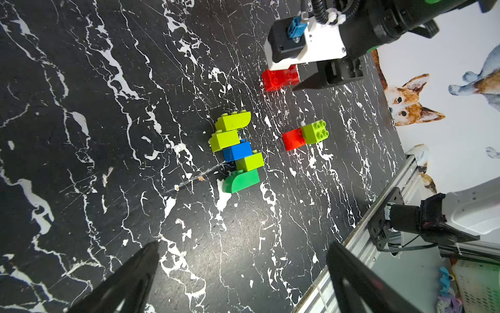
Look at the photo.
If someone at the camera is told to take the rightmost of the two, which do they pick, the lime brick at (315,134) or the blue block at (238,151)?
A) the lime brick
B) the blue block
Answer: A
On a slide of this picture viewed from its printed side, which way from the lime brick at (315,134) is the blue block at (238,151), left or right?
A) right
B) left
Answer: B
